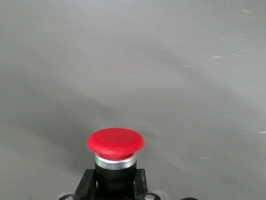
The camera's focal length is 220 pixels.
- The red-capped button @ (115, 143) nearer to the lens than the spot at pixel (89, 77)? Reply YES or NO.
- YES
- How far back from the lens is the spot at pixel (260, 191)? Roughly is fine. Answer in a sentence.
- Its depth is about 9 inches.
- Depth reading at the spot at pixel (168, 148)? Roughly is fine. Answer in a sentence.
- That's 8 inches.
- How far away from the viewer does the spot at pixel (206, 155) sit? Roughly is fine. Tell me briefly.
- 8 inches.
- Tell me the distance from the viewpoint to the spot at pixel (118, 93). Roughly is fine. Answer in a sentence.
- It's 8 inches away.
